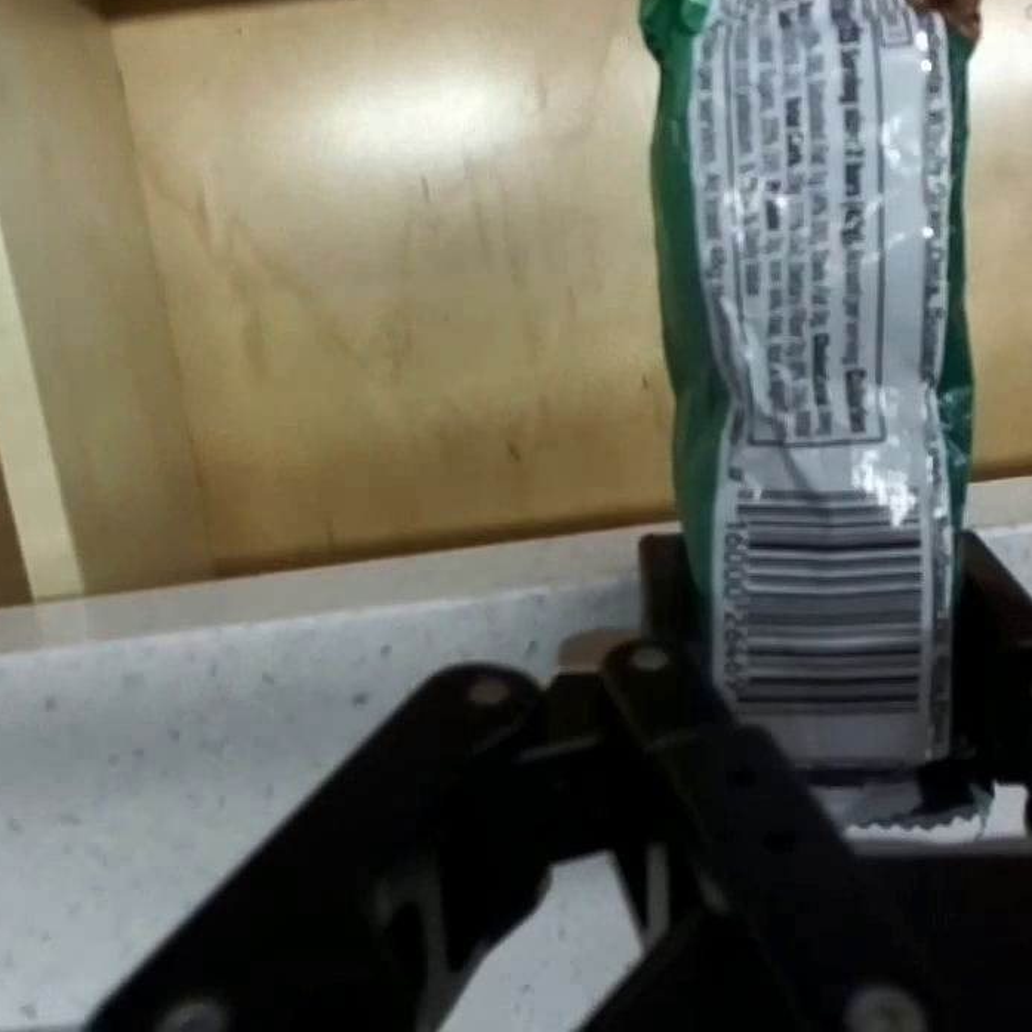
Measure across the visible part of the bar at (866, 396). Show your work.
Real size ≈ 3.9 cm
Opposite edges: (674, 396), (970, 396)
Size in the image = 970 - 674 = 296 px
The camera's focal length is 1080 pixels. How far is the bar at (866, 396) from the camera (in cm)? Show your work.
Distance = focal length × real size / size in the image = 1080 × 3.9 / 296 = 14.2 cm
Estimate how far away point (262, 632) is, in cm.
20.5
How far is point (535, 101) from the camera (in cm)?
33.3
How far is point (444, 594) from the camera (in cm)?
20.8
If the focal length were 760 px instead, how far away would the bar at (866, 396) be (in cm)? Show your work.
Distance = focal length × real size / size in the image = 760 × 3.9 / 296 = 10.0 cm
